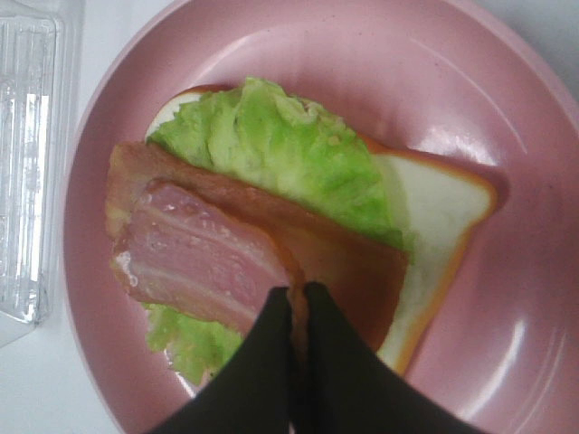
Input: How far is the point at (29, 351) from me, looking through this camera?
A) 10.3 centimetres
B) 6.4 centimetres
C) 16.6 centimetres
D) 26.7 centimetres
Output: D
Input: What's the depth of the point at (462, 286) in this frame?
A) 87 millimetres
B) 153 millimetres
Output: B
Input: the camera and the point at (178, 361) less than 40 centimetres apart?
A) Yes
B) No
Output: A
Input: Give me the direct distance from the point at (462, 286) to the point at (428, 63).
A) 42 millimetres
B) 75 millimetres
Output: B
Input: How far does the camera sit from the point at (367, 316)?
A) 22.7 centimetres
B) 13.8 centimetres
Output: B
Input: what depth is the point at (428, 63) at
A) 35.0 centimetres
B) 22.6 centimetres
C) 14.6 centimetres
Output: C
